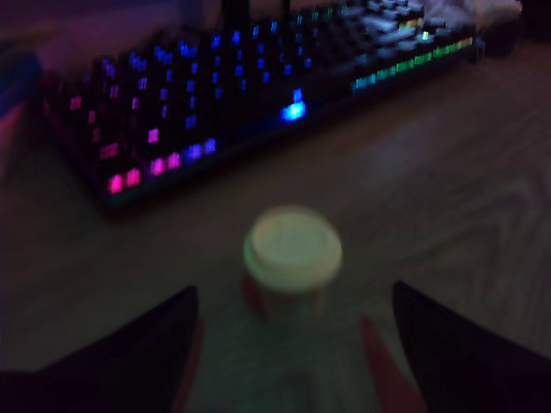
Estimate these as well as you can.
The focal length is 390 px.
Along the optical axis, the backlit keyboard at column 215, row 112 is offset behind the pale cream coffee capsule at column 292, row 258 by 4.0 inches.
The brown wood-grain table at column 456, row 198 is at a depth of 8.8 inches.
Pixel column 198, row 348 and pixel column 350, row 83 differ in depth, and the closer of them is pixel column 198, row 348.
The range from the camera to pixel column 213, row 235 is 8.1 inches.
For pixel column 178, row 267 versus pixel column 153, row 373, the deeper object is pixel column 178, row 267.
